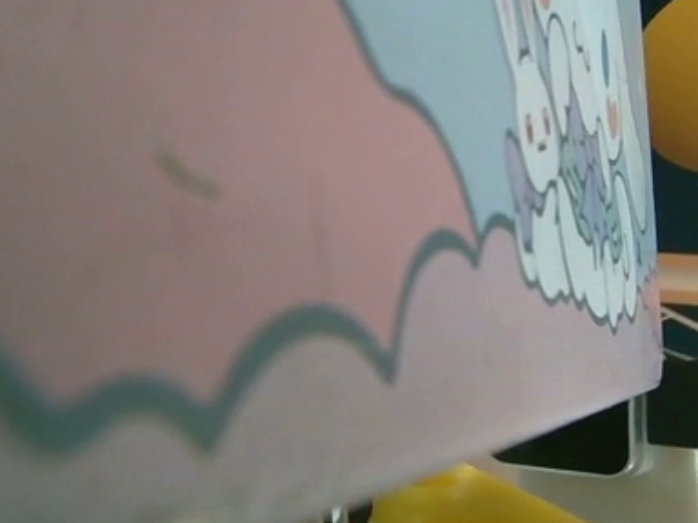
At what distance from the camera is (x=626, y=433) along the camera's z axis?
191mm

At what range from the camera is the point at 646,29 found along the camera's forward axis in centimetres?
63.2

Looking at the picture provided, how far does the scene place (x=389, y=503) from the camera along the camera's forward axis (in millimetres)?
74

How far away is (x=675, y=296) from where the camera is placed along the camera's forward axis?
616mm

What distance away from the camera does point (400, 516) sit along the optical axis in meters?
0.073

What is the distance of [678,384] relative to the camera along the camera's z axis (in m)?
0.195

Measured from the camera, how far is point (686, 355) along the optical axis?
0.613 m

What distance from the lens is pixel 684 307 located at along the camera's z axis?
61.4cm
